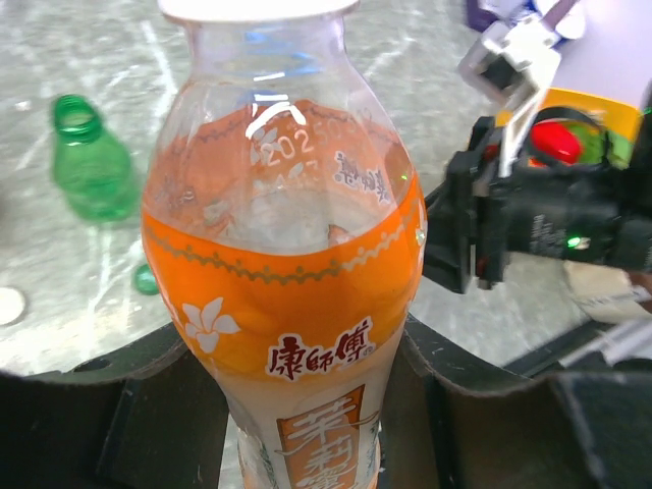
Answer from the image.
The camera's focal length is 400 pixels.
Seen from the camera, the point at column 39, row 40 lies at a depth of 0.418 meters.
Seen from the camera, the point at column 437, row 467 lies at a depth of 0.066 meters.
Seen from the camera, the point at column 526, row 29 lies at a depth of 0.213 meters.
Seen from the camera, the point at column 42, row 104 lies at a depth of 0.401 meters.
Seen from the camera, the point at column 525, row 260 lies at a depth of 0.595 meters.
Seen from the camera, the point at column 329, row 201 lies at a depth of 0.064 meters.
